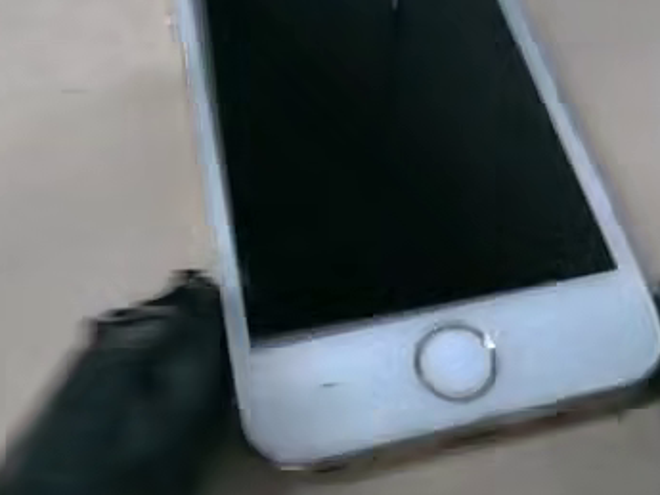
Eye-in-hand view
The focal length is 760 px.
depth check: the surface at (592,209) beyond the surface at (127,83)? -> no
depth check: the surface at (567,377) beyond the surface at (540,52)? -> no
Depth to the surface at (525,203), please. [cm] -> 10.1
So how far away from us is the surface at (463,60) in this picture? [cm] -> 11.3
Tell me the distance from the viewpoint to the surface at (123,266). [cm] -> 10.4
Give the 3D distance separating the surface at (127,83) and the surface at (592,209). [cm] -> 7.3
